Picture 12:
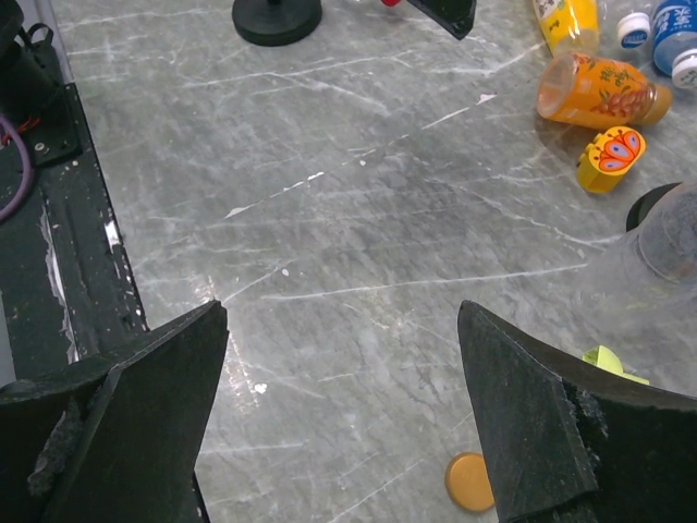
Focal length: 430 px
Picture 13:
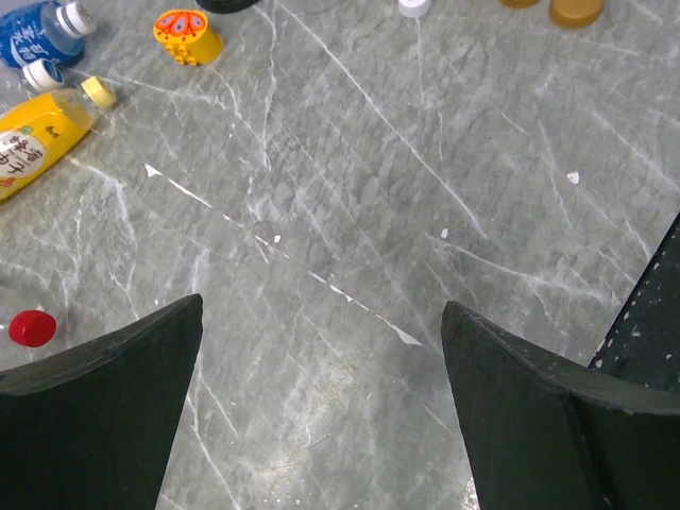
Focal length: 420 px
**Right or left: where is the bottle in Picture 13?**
left

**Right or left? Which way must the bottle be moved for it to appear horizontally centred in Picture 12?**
left

